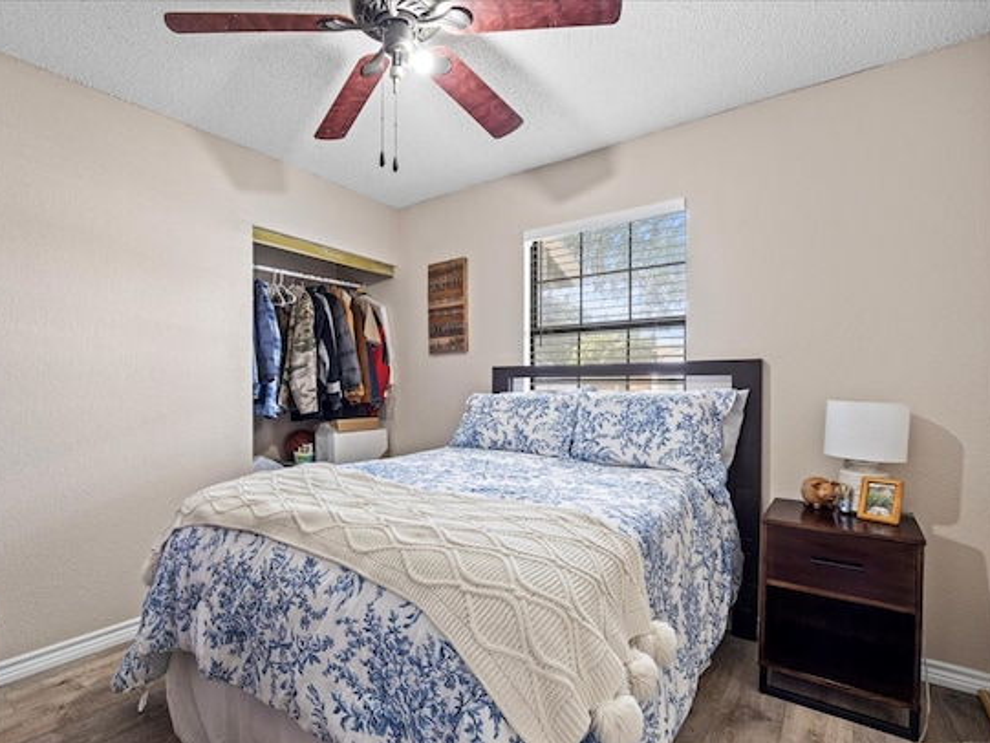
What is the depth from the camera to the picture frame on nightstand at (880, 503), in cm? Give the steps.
Edges: (880, 476), (880, 523)
True span parallel to the image plane: about 17.2 cm
Span in pixels = 523 - 476 = 47 px
Focal length: about 530 px
Distance from the camera = focal length * true span / span in pixels = 530 * 17.2 / 47 = 194.0 cm
